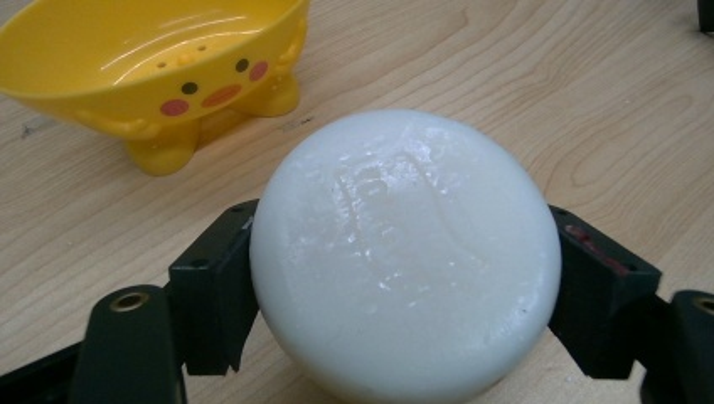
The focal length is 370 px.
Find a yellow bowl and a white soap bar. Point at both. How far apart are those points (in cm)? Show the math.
Yellow bowl: at (127, 66), depth ≈ 16.4 cm
White soap bar: at (404, 248), depth ≈ 6.9 cm
Offset across the image ≈ 13.4 cm
Depth offset = 16.4 - 6.9 = 9.5 cm
Total distance = sqrt(offset across the image^2 + depth offset^2) = sqrt(13.4^2 + 9.5^2) = 16.4 cm
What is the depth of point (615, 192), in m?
0.175
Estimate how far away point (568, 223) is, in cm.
8.2
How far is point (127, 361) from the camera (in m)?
0.052
